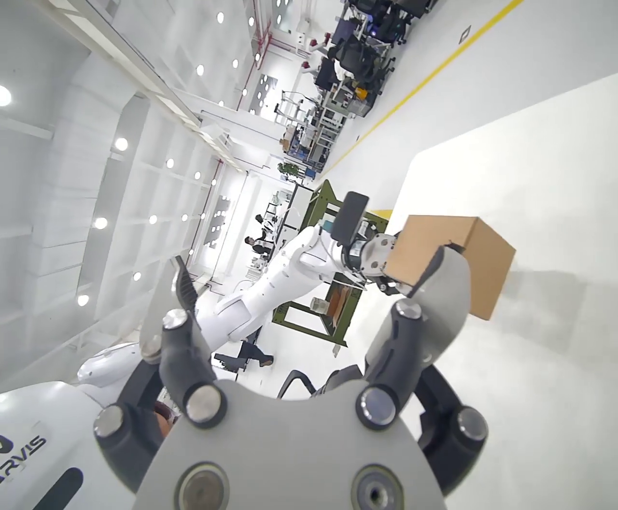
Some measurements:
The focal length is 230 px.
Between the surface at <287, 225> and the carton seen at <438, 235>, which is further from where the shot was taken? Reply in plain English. The surface at <287, 225> lies farther out.
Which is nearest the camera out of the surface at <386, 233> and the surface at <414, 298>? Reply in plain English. Looks like the surface at <414, 298>.
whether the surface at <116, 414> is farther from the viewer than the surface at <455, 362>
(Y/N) N.
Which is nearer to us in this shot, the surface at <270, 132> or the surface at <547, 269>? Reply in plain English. The surface at <547, 269>, by the look of it.
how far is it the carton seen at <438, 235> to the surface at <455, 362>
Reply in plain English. It comes to 231 millimetres.
